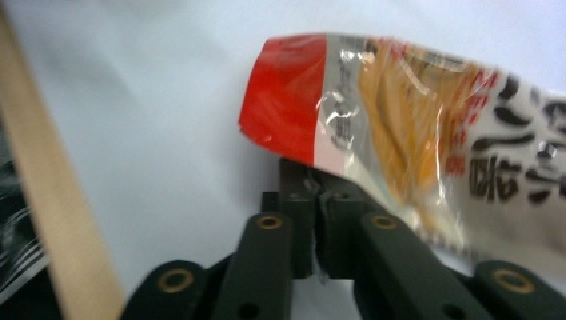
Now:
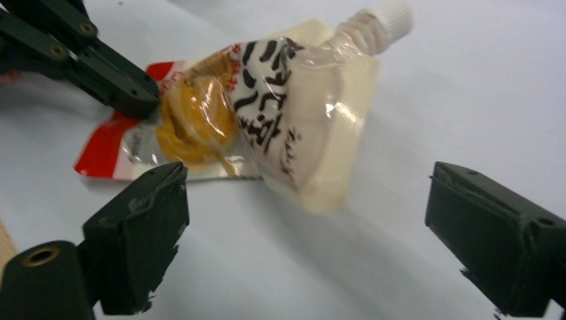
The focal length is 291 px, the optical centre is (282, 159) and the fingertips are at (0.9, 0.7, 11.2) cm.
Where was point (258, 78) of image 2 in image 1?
[533, 120]
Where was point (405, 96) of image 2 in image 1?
out of view
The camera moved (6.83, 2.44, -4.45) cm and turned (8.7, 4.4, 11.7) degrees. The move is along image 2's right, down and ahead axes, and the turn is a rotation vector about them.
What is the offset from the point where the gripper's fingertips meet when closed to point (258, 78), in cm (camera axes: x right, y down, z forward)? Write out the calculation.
In image 1: (533, 120)
Lens distortion: small
Corrected for the turn = (533, 120) rotated by (-8.7, -4.4, -11.7) degrees = (484, 121)
Disparity in x = 484 - 258 = 226 px
Pixels from centre = 484 - 282 = 202 px
Depth = (focal length * move right - pixels from centre * move ahead) / disparity = (291 * 6.83 - 202 * (-4.45)) / 226 = (1987.53 - (-898.9)) / 226 = 2886.43 / 226 = 12.8 cm
Right of the camera = (x - centre x) * depth / focal length = (258 - 282) * 12.8 / 291 = -1.1 cm
Down from the camera = (y - centre y) * depth / focal length = (78 - 159) * 12.8 / 291 = -3.6 cm
Offset = (right, down, depth) - fingertips = (-1.1, -3.6, 12.8) - (0.9, 0.7, 11.2) = (-2.0, -4.3, 1.6) cm
Between the fingers? no
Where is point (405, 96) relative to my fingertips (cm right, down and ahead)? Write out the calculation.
In image 1: out of view, so can't triangulate
Depth ~ 16.8 cm
Right of the camera = (x - centre x) * depth / focal length = (405 - 282) * 16.8 / 291 = 7.1 cm
Down from the camera = (y - centre y) * depth / focal length = (96 - 159) * 16.8 / 291 = -3.6 cm
Offset = (right, down, depth) - fingertips = (7.1, -3.6, 16.8) - (0.9, 0.7, 11.2) = (6.2, -4.3, 5.6) cm
Between the fingers? no
